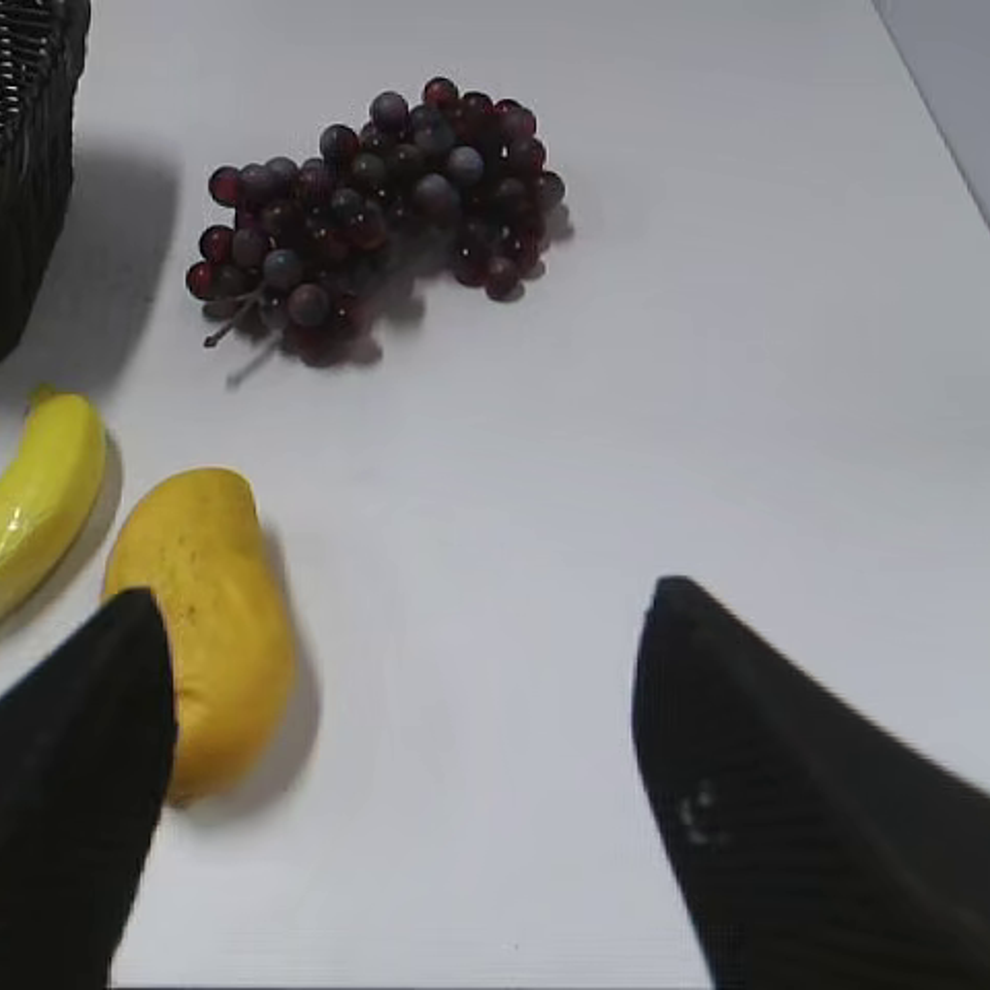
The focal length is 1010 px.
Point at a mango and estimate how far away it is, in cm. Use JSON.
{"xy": [211, 607], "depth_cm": 30.4}
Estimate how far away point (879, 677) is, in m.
0.337
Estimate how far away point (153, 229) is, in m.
0.470
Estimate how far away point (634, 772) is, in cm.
31.9
